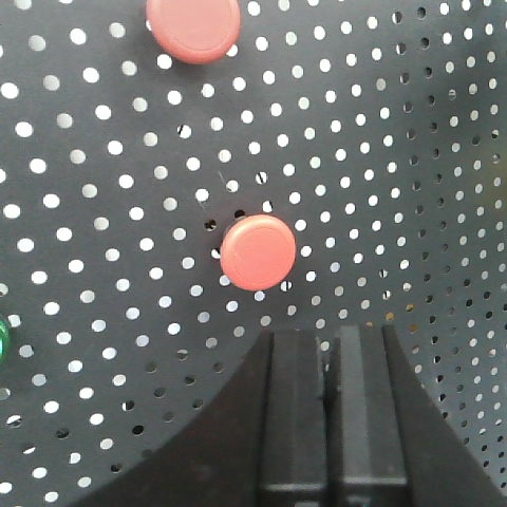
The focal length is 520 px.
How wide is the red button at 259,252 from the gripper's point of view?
3.9 cm wide.
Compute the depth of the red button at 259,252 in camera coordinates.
25.6 cm.
